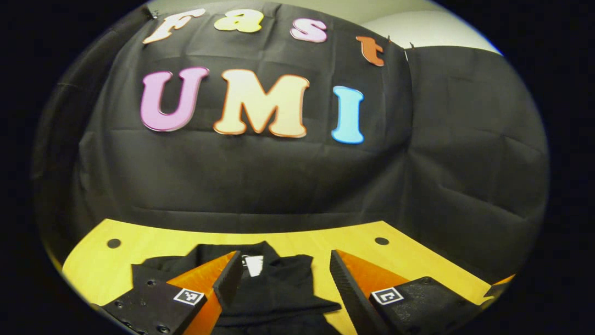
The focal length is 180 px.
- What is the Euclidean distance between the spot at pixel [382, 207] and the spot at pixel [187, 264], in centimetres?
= 86.9
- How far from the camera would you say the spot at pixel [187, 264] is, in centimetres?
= 25.0
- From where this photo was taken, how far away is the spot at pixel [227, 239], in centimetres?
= 42.5
